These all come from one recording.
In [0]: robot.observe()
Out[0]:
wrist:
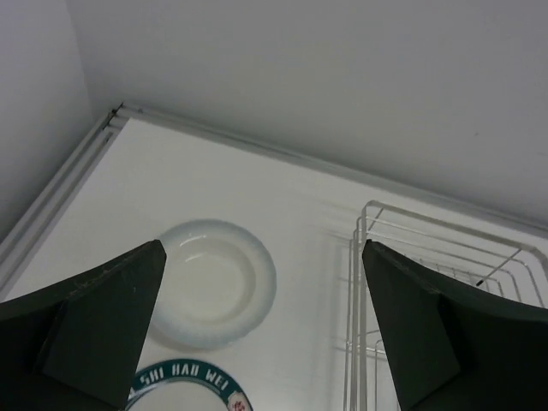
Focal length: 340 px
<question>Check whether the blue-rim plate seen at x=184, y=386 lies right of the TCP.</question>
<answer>no</answer>
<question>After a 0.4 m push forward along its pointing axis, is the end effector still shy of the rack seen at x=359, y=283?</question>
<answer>no</answer>
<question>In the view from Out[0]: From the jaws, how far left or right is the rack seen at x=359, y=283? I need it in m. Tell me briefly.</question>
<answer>Roughly 0.135 m to the right.</answer>
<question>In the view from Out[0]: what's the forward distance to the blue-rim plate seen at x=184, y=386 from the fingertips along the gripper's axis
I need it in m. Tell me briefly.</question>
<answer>0.007 m more.</answer>
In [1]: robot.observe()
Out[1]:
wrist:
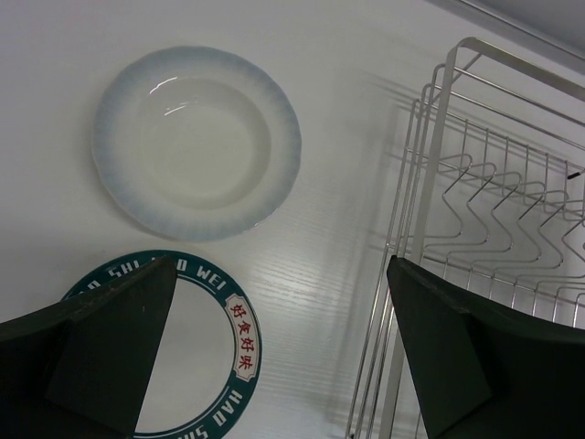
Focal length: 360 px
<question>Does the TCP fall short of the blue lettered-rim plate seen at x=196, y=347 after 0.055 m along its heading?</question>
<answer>no</answer>
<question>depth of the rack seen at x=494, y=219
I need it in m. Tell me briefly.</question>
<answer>Approximately 0.425 m.</answer>
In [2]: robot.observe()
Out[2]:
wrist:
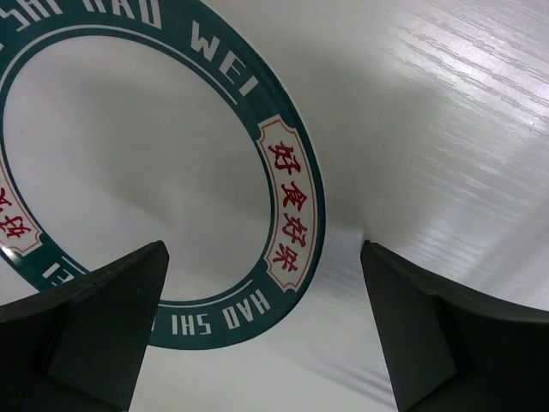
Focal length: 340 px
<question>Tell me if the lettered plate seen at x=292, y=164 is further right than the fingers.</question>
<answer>yes</answer>
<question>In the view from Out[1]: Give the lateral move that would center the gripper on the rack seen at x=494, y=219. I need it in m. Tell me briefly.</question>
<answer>0.245 m to the right, more or less.</answer>
